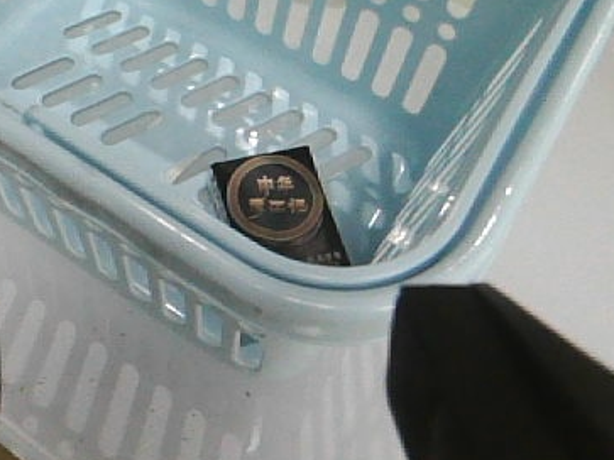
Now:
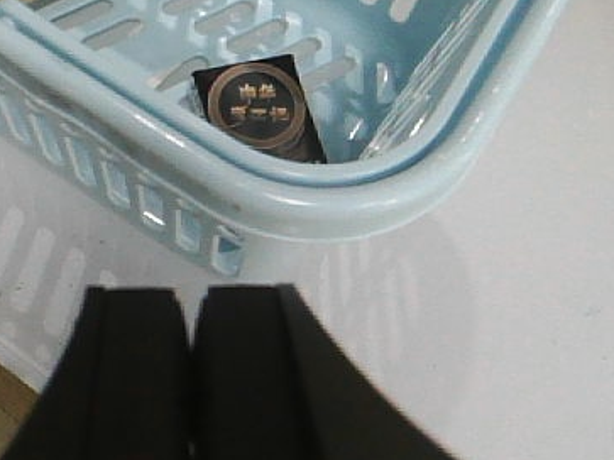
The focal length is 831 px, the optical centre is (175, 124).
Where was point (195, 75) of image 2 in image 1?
[214, 166]
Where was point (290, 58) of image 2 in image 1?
[306, 149]
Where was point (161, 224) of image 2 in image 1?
[182, 317]
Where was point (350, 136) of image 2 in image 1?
[369, 225]
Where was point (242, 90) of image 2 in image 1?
[260, 182]
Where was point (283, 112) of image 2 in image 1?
[301, 203]
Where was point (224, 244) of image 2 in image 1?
[245, 338]
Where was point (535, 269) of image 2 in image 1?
hidden
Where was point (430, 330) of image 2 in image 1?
hidden
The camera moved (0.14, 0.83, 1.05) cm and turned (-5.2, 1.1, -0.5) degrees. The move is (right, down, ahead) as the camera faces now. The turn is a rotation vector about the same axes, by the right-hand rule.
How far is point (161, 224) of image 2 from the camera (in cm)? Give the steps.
Same point in image 1: (182, 317)
Lens distortion: small
Corrected for the turn = (182, 317) rotated by (5.2, -1.1, 0.5) degrees = (165, 239)
Parallax in y = 239 - 224 = 15 px
Pixels from centre = 239 - 124 = 115 px
Depth = (focal length * move down - pixels from centre * move ahead) / parallax = (831 * 0.83 - 115 * 1.05) / 15 = (689.73 - 120.75) / 15 = 568.98 / 15 = 37.9 cm
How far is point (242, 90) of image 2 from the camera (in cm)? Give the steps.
Same point in image 1: (260, 182)
Lens distortion: small
Corrected for the turn = (260, 182) rotated by (5.2, -1.1, 0.5) degrees = (244, 107)
Parallax in y = 107 - 90 = 17 px
Pixels from centre = 107 - 124 = -17 px
Depth = (focal length * move down - pixels from centre * move ahead) / parallax = (831 * 0.83 - (-17) * 1.05) / 17 = (689.73 - (-17.85)) / 17 = 707.58 / 17 = 41.6 cm
